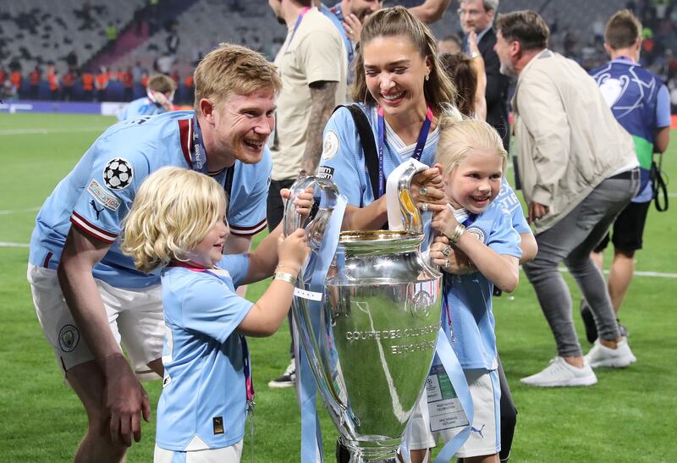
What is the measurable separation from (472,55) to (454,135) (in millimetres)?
3361

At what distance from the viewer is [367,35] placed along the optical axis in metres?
3.11

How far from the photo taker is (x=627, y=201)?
576 cm

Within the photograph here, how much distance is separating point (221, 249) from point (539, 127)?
10.3 feet

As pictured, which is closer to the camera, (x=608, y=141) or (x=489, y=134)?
(x=489, y=134)

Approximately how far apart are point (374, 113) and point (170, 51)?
39573 millimetres

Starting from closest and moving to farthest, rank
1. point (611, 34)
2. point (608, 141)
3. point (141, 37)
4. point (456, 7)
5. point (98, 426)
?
point (98, 426) < point (608, 141) < point (611, 34) < point (456, 7) < point (141, 37)

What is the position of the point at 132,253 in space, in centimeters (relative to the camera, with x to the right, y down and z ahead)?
(-54, 6, 272)

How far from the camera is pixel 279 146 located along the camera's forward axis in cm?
588

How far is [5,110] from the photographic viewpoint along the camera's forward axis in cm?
3722

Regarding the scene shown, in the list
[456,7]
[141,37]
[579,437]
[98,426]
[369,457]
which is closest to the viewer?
[369,457]

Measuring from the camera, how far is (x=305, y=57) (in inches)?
226

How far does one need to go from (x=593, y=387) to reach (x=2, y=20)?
145 ft

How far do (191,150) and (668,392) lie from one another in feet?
11.0

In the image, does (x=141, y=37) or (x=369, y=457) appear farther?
(x=141, y=37)

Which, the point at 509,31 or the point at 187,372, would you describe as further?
the point at 509,31

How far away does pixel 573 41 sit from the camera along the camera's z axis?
36438 millimetres

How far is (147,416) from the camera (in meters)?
3.09

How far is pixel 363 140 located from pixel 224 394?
0.86 meters

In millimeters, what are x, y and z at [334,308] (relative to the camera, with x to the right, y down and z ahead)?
(-9, 188, 2543)

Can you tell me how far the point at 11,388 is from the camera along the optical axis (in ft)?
18.1

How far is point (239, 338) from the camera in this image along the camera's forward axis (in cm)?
277

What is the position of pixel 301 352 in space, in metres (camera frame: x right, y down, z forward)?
(-0.10, 0.32, 2.75)
